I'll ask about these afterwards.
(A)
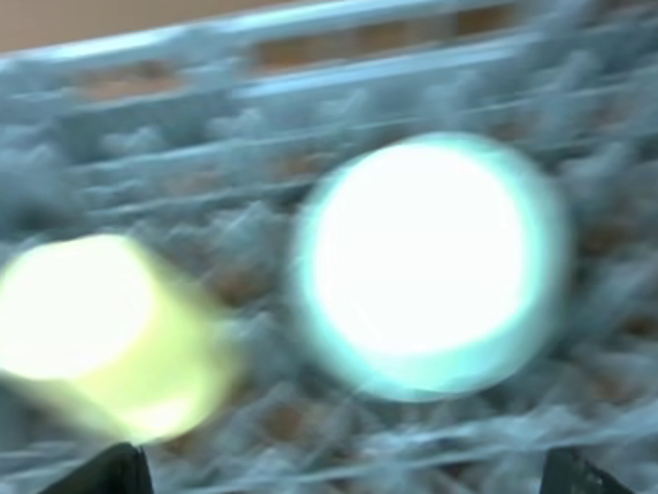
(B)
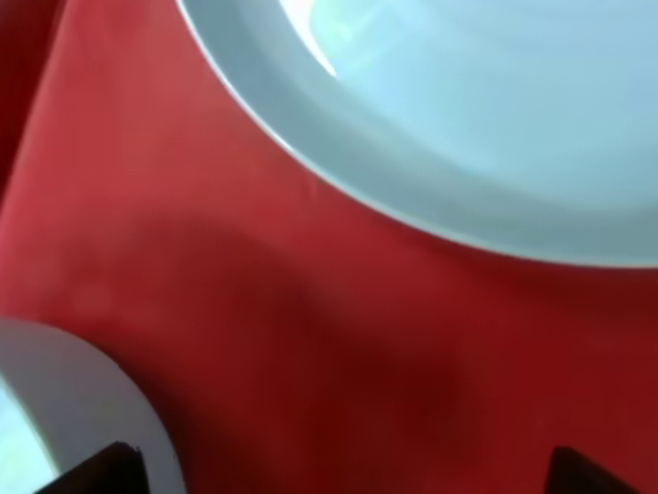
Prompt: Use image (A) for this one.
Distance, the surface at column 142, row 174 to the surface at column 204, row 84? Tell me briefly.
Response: They're about 7.1 cm apart.

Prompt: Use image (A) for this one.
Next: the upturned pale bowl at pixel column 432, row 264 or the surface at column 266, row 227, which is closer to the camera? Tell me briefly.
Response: That would be the upturned pale bowl at pixel column 432, row 264.

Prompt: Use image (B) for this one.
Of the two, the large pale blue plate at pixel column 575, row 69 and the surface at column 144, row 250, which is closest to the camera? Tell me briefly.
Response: The large pale blue plate at pixel column 575, row 69 is closer.

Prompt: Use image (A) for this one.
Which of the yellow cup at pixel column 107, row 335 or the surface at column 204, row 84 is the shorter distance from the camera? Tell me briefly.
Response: Pretty sure it's the yellow cup at pixel column 107, row 335.

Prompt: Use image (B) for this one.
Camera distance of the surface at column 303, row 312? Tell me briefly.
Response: Depth: 13.3 cm.

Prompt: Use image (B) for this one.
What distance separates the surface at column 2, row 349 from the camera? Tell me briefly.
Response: It's 11.3 cm away.

